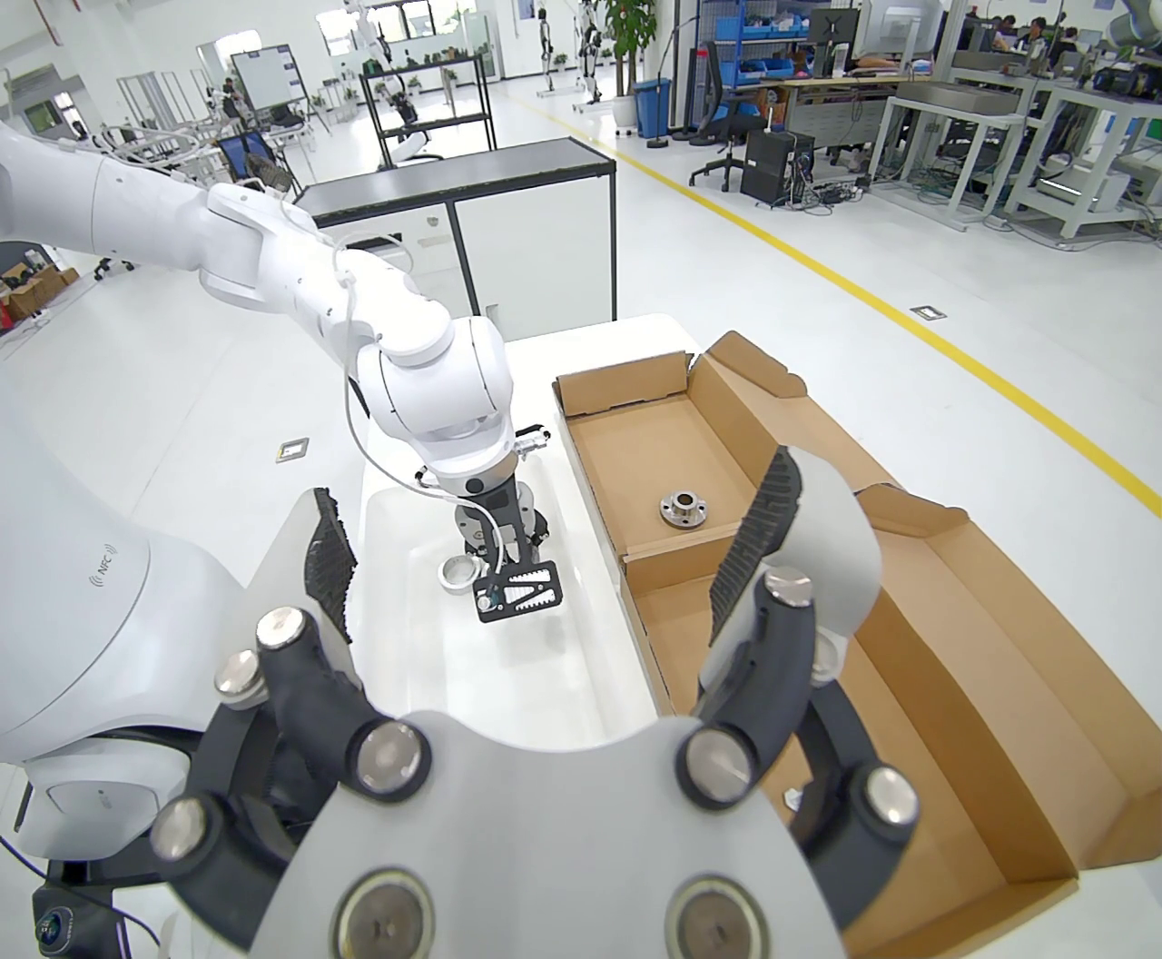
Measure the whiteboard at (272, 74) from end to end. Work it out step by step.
Real size ≈ 54.0 cm
Opposite edges: (242, 84), (296, 68)
Size in pixels = √((296 - 242)² + (84 - 68)²) = 56 px
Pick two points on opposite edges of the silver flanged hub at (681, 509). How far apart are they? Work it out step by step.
Real size ≈ 5.7 cm
Opposite edges: (660, 509), (706, 509)
Size in pixels = 706 - 660 = 46 px
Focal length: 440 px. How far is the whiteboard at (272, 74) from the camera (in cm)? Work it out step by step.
Distance = focal length × real size / size in pixels = 440 × 54.0 / 56 = 424.3 cm
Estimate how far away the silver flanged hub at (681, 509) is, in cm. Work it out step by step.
Distance = focal length × real size / size in pixels = 440 × 5.7 / 46 = 54.5 cm
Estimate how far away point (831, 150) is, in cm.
344.1
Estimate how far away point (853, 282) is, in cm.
224.1
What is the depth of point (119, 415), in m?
2.137
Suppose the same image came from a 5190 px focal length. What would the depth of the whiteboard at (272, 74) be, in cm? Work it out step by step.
Distance = focal length × real size / size in pixels = 5190 × 54.0 / 56 = 5004.6 cm
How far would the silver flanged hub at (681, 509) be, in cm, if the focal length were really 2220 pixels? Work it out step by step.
Distance = focal length × real size / size in pixels = 2220 × 5.7 / 46 = 275.1 cm
